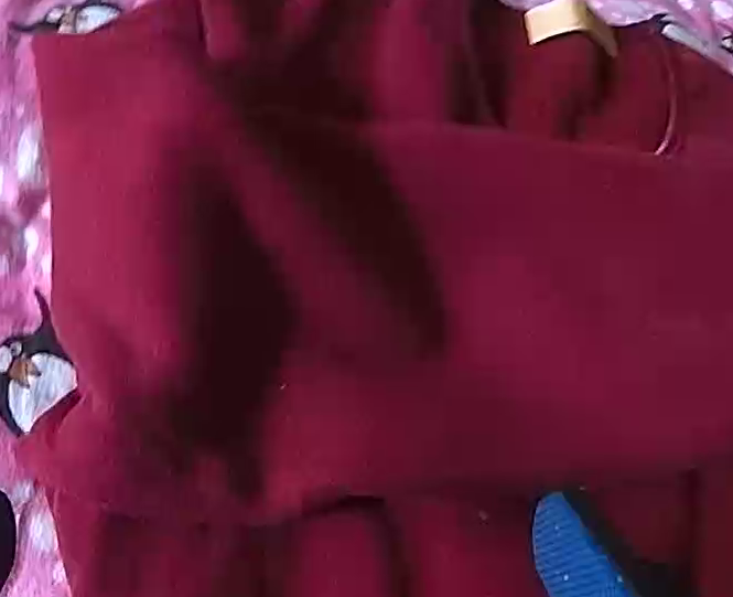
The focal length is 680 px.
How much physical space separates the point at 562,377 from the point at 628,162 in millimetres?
94

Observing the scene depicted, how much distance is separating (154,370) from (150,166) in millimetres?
59

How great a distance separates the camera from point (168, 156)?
186mm

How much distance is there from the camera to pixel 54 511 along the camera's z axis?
0.567 feet

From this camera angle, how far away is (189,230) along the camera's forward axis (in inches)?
7.18

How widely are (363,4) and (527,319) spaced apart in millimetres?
134

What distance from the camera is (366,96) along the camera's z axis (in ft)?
0.756

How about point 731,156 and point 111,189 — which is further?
point 731,156

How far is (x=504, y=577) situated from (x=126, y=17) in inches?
8.67

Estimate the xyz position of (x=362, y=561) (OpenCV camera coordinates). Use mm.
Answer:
(0, 71, 175)

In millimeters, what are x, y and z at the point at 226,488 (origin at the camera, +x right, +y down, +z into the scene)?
(-36, 50, 170)

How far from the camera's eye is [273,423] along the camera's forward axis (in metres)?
0.173

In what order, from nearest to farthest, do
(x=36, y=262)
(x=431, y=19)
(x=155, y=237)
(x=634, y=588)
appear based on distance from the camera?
(x=634, y=588) < (x=155, y=237) < (x=36, y=262) < (x=431, y=19)

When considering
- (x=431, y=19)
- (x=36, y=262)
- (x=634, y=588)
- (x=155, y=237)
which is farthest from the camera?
(x=431, y=19)

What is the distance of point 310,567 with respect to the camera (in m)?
0.173

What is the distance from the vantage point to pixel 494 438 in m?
0.189

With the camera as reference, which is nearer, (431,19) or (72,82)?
(72,82)

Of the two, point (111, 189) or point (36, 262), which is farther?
point (36, 262)

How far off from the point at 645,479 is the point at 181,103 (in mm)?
182

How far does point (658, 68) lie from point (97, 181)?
0.238 meters

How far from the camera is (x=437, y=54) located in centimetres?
24.3

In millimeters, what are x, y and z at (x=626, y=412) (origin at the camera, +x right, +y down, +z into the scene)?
(81, 34, 197)

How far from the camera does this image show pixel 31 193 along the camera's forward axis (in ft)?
0.718
